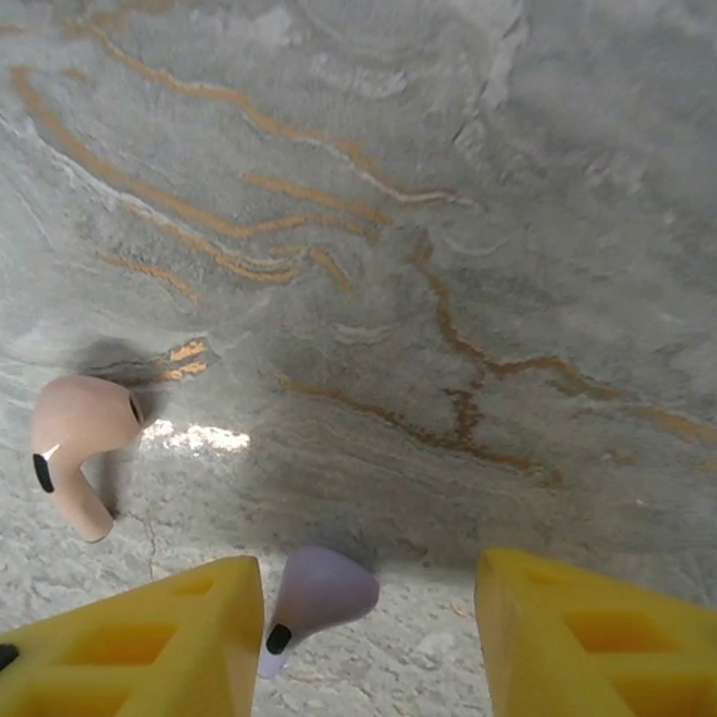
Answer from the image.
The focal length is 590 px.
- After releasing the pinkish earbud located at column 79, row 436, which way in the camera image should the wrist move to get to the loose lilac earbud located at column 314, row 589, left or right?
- Right
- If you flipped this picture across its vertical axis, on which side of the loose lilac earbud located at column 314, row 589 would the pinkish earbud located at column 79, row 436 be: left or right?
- Right
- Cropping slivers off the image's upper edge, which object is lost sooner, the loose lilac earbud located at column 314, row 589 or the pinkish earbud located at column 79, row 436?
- The pinkish earbud
